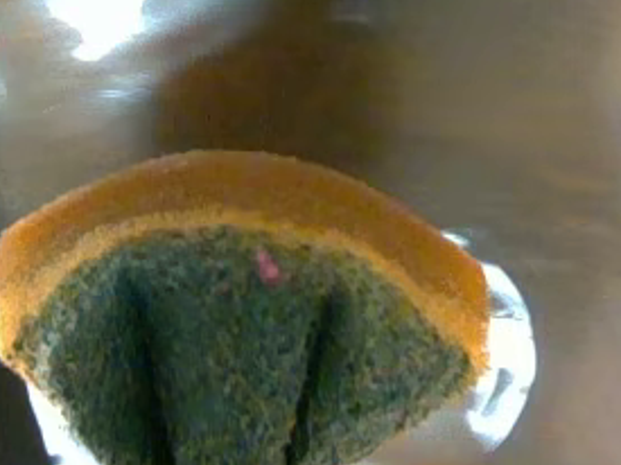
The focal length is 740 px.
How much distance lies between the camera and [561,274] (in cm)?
16.4

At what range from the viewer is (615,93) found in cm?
14.7

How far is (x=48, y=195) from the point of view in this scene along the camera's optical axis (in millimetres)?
147

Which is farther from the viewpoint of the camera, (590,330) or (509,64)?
(590,330)

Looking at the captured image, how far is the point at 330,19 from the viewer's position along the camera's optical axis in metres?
0.137

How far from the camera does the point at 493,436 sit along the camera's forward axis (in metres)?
0.181

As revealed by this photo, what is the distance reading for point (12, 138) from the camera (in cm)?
14.2

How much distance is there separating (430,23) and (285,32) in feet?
0.089

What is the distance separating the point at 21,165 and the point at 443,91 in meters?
0.086

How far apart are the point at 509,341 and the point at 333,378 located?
102 millimetres

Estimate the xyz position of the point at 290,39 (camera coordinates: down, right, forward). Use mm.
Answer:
(-37, -4, 139)

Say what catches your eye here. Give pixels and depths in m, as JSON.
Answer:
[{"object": "black tray", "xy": [585, 84], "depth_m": 0.146}]

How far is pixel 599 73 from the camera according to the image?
145mm

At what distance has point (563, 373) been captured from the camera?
0.574 feet

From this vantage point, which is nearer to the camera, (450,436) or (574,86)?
(574,86)

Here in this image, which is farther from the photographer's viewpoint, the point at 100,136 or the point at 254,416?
the point at 100,136

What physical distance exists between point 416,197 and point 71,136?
7.2cm

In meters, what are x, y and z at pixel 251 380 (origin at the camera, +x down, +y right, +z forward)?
(0.014, -0.006, 0.073)
